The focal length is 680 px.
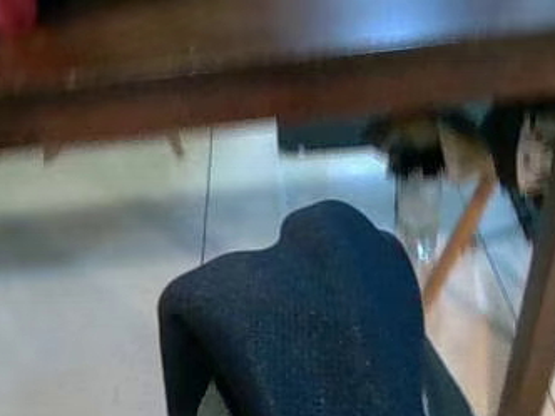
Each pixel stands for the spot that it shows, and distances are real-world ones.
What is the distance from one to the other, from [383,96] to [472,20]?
0.093 meters

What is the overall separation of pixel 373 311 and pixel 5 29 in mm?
604

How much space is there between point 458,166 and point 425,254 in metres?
0.453

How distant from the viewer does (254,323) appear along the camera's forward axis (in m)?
0.075

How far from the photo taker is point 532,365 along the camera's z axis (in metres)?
0.816

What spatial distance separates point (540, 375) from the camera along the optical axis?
82.5 cm

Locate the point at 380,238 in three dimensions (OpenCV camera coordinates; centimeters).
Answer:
(1.4, 0.4, 9.2)

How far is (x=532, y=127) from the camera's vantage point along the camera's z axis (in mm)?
760

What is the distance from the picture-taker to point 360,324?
7.6cm

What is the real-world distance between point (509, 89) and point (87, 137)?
354 mm

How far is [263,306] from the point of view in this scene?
0.251 ft

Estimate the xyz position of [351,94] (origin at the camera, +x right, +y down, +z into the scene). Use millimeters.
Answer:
(61, -94, 554)

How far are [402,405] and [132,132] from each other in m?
0.511

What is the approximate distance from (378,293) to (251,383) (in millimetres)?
20

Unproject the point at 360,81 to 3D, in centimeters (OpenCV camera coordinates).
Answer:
(6.7, -10.3, 54.5)

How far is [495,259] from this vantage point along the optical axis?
1.277m

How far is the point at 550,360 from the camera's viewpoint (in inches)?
31.89

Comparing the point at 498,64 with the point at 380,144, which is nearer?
the point at 498,64

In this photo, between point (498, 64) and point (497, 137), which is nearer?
point (498, 64)

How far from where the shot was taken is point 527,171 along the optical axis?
0.787 m
